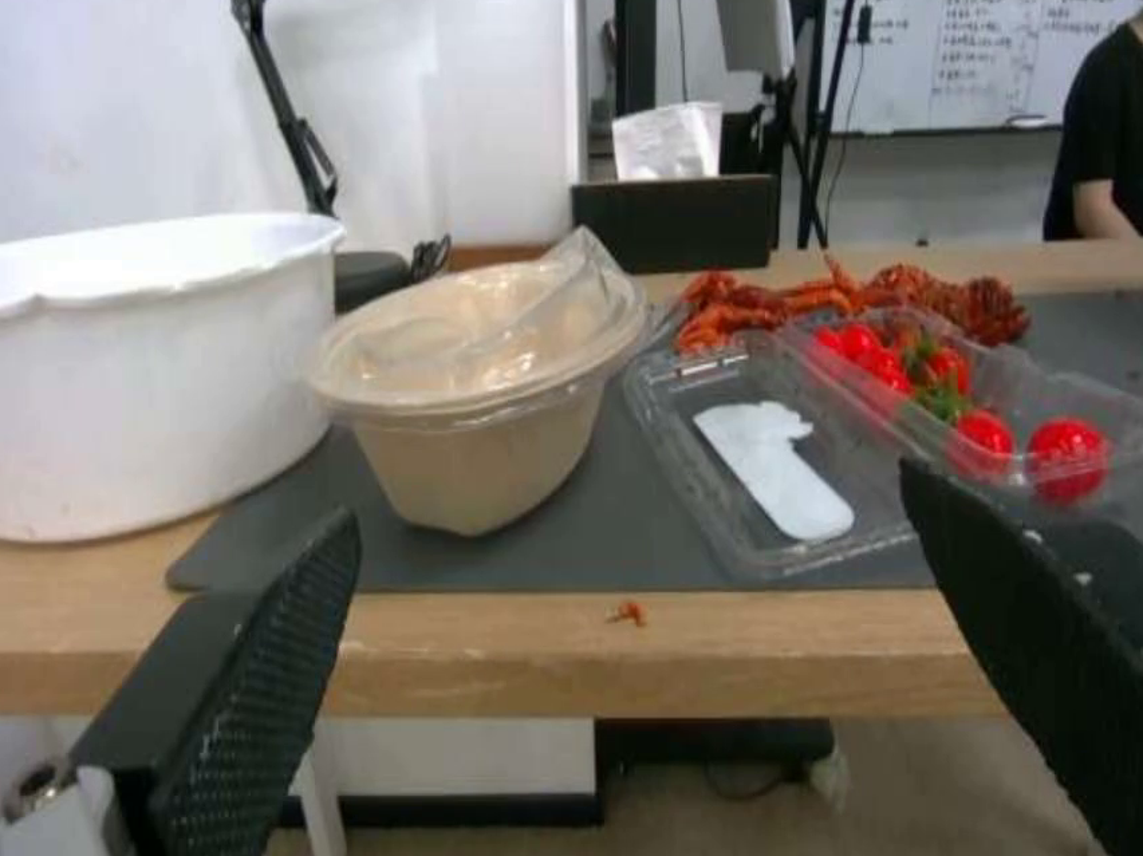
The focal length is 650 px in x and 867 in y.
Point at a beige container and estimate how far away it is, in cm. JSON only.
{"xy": [479, 374], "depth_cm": 25.6}
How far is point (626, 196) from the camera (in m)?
0.732
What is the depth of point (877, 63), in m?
2.502
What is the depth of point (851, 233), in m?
2.895
